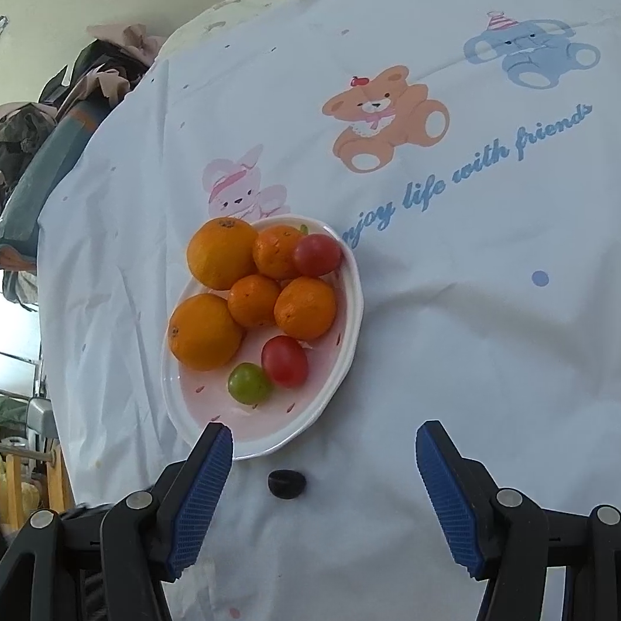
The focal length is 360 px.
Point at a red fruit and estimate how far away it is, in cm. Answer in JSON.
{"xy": [284, 360], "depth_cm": 23.9}
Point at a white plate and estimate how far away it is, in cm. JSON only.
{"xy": [196, 397], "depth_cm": 29.2}
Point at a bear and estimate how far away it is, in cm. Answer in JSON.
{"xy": [388, 112], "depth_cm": 26.6}
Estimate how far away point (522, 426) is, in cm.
16.3
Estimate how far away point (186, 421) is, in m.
0.272
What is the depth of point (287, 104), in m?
0.344
